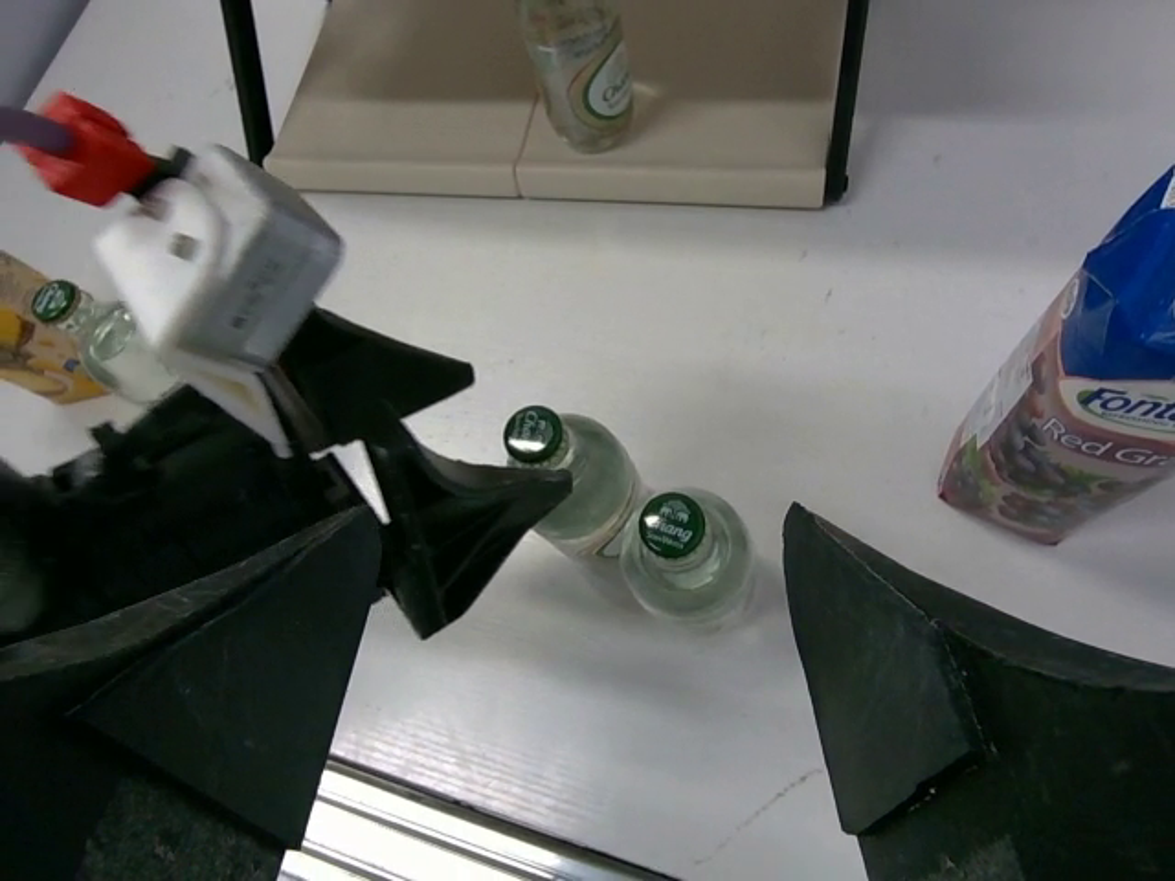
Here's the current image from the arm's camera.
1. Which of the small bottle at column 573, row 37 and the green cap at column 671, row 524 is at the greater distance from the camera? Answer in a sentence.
My answer is the small bottle.
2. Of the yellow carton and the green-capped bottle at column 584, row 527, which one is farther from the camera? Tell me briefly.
Probably the yellow carton.
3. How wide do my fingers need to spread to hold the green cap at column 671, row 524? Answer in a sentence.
I'd put it at 2.6 cm.
